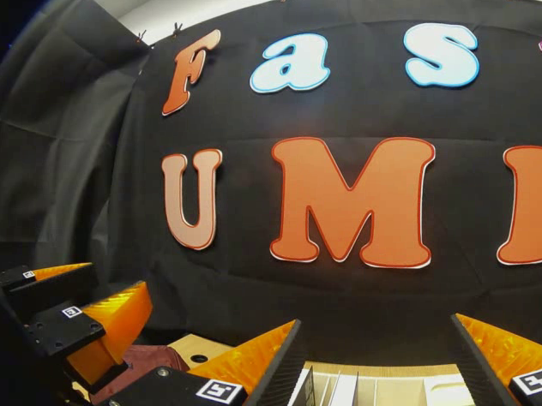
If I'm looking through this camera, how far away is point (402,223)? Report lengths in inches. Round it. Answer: 20 inches
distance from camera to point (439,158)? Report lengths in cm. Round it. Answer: 47 centimetres
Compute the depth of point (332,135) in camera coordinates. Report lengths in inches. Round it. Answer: 23 inches
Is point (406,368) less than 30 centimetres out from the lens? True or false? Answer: false
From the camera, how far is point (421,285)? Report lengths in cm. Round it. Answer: 49 centimetres
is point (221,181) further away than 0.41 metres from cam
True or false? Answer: true
